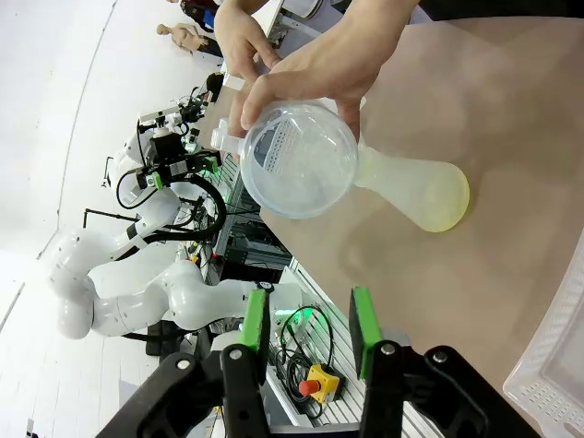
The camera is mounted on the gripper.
depth of point [436, 256]:
0.45 m
depth of point [58, 128]:
3.50 m
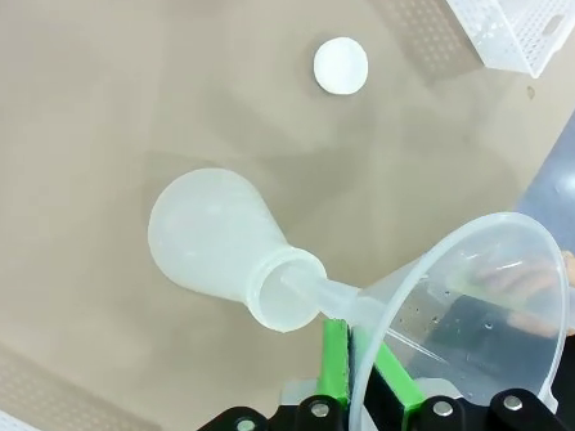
depth of point [179, 151]:
0.38 m
depth of point [515, 134]:
0.56 m
